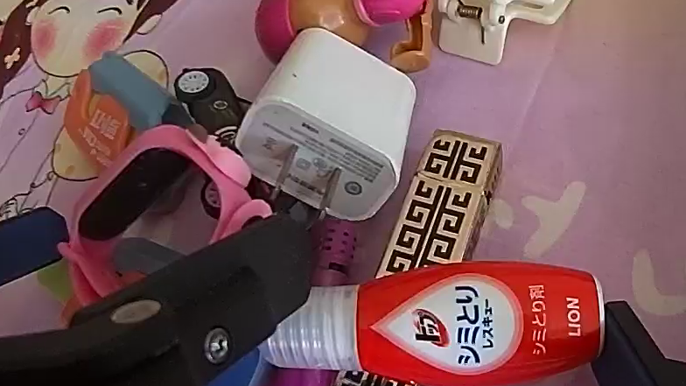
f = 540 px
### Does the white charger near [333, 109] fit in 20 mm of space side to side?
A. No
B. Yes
A.

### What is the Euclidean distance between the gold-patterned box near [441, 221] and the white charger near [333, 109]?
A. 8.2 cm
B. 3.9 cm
B.

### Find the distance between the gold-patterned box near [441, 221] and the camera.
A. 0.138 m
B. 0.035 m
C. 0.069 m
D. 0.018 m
A.

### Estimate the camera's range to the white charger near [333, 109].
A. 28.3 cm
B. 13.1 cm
B.

